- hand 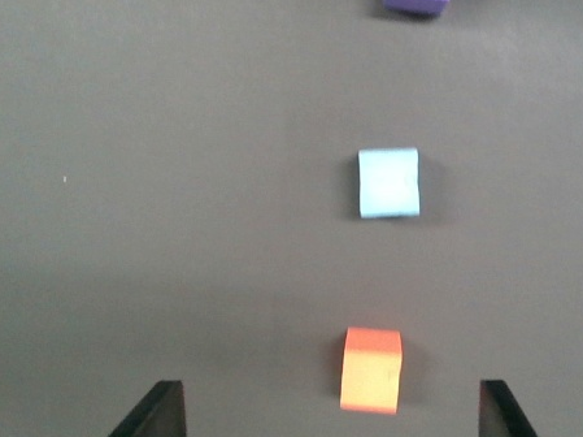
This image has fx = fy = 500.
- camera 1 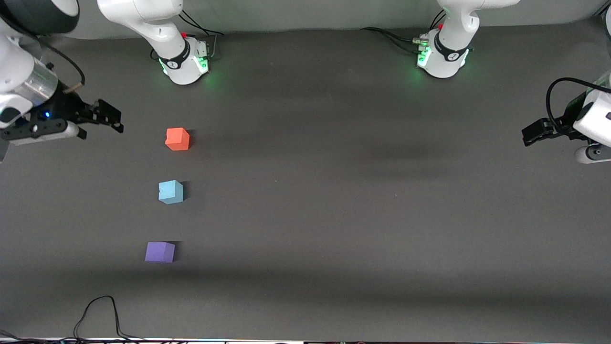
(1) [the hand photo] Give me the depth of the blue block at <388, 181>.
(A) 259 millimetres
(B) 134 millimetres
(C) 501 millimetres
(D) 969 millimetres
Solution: C
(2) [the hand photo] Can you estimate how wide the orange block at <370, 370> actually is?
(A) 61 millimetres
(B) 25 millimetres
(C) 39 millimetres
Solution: A
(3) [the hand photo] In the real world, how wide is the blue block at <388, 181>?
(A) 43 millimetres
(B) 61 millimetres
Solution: B
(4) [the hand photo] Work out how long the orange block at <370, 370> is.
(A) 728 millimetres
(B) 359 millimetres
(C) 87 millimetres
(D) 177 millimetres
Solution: C
